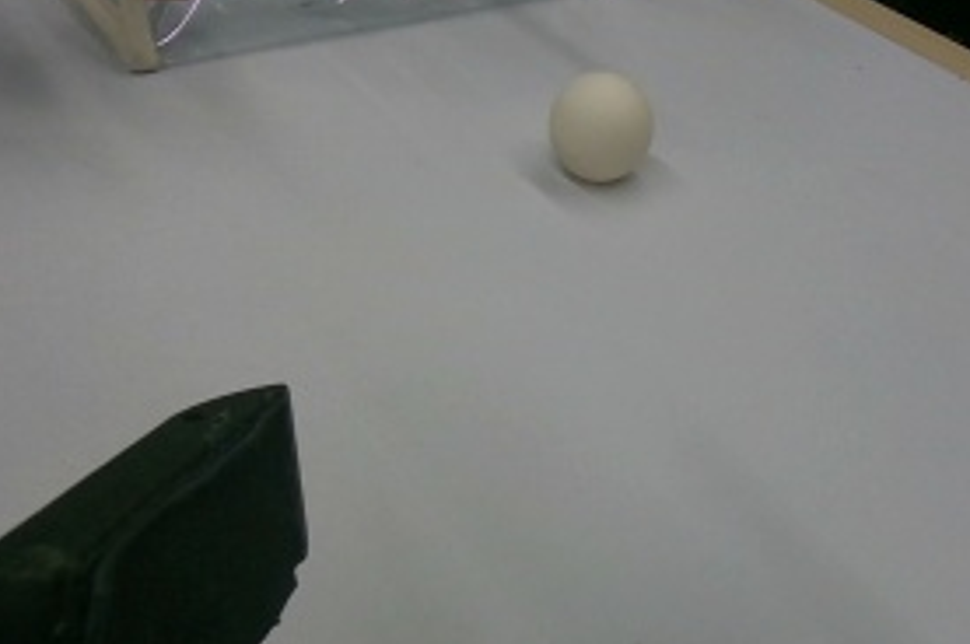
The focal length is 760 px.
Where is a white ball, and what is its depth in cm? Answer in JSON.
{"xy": [604, 113], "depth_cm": 27.5}
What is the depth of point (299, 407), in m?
0.21
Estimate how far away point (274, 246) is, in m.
0.25
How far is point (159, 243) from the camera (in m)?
0.24
